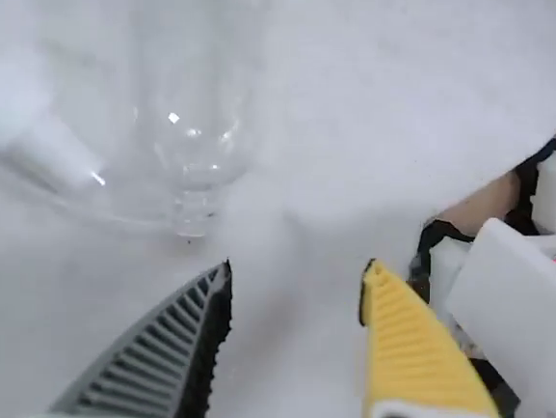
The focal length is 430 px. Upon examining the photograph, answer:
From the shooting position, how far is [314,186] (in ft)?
0.560

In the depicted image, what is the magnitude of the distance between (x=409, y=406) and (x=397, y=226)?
11.3cm

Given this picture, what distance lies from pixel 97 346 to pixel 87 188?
6.8 cm

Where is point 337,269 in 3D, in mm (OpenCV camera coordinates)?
(26, 26, 187)

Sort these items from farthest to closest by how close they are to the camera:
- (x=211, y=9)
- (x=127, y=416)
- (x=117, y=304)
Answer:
(x=117, y=304), (x=211, y=9), (x=127, y=416)

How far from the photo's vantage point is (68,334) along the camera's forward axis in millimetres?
171

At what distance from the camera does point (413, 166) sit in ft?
0.578

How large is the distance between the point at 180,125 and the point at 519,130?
137mm

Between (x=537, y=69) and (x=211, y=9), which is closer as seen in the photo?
(x=211, y=9)

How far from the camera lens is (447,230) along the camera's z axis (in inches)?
7.16

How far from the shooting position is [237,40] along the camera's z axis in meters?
0.144

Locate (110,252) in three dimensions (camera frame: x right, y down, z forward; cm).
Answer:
(-6.3, 1.6, 16.2)

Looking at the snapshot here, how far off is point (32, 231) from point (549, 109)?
206 millimetres

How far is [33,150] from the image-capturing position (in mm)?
142

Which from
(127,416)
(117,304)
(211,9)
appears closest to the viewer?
(127,416)

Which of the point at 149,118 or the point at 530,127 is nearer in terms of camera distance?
the point at 149,118

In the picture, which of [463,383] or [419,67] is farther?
[419,67]

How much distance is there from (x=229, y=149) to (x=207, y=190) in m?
0.018

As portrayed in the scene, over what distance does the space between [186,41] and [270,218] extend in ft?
0.232

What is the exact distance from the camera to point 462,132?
176 mm

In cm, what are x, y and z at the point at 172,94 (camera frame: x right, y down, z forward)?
(-3.5, -3.8, 14.6)

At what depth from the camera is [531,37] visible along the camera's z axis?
16.7cm

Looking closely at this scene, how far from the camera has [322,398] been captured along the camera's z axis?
217 mm
